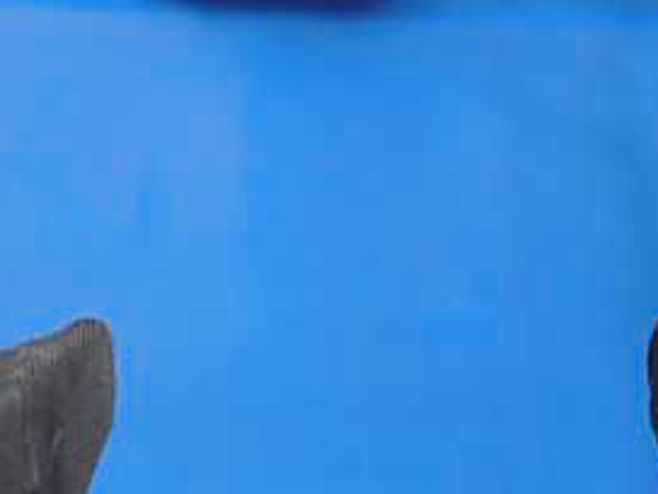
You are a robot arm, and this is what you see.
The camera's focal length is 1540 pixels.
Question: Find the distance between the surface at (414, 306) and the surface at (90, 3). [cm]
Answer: About 20.3 centimetres.

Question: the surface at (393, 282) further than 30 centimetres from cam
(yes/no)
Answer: Yes.

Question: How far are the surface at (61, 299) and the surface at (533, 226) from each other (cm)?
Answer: About 17.2 centimetres.

